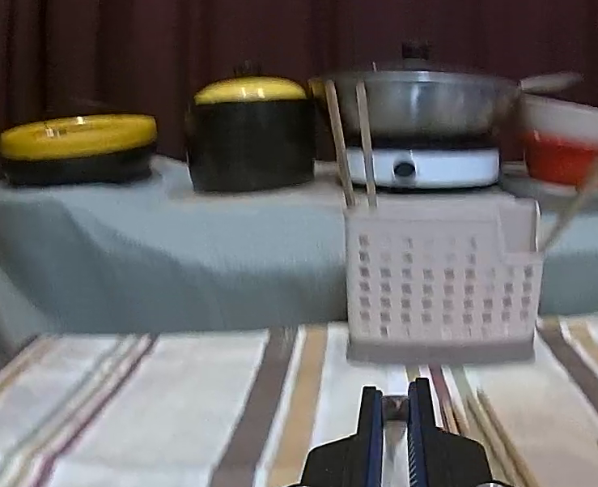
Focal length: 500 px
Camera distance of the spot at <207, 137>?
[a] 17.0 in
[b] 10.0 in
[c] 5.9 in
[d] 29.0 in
d
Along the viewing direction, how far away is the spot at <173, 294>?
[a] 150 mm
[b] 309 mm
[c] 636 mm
c
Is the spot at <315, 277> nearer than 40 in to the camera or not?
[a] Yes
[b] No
a
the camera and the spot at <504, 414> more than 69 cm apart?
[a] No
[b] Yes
a
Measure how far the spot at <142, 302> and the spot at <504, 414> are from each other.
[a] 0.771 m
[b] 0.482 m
b
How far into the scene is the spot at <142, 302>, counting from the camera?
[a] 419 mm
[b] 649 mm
b
